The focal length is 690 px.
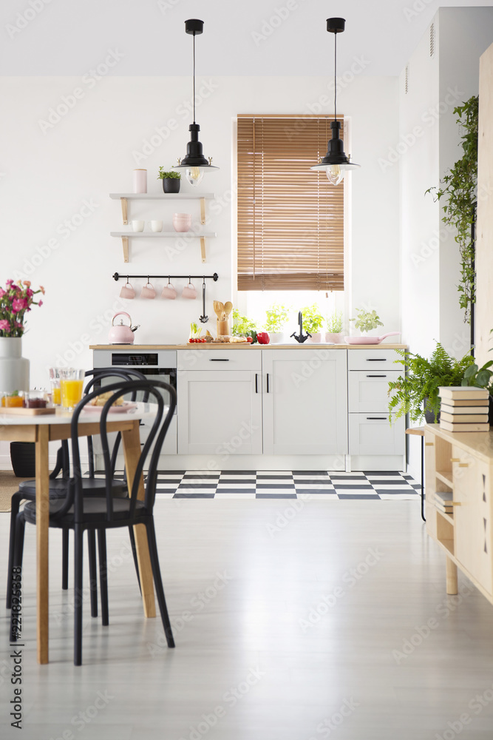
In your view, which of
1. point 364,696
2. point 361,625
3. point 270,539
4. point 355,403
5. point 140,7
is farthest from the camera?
point 355,403

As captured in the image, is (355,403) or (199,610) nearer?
(199,610)

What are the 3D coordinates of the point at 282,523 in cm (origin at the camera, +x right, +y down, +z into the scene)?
(20, 84, 375)

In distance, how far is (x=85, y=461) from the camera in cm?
548

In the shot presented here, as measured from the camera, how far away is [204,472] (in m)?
5.15

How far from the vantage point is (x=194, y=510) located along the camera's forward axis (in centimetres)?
407

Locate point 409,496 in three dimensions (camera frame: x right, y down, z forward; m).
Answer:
(1.04, 0.80, 4.38)

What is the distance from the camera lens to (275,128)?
5527mm

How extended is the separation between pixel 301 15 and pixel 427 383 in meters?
2.58

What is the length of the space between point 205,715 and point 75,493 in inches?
29.8

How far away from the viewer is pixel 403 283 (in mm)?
5379

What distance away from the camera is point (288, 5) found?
4.11 meters

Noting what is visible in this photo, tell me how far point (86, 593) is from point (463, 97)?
139 inches

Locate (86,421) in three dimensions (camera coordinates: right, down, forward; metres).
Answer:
(-0.51, 0.16, 2.19)

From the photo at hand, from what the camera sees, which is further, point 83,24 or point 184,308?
point 184,308

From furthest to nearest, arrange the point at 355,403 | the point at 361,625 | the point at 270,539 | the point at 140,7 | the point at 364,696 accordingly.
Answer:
the point at 355,403
the point at 140,7
the point at 270,539
the point at 361,625
the point at 364,696

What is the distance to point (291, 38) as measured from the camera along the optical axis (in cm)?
461

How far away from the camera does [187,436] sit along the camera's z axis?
512 cm

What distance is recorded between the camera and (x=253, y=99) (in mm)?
5484

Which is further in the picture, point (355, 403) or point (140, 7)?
point (355, 403)

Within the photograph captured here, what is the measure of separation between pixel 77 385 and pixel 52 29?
2.97m

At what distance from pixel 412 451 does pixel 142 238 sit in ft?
8.77

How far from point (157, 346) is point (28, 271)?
4.41ft
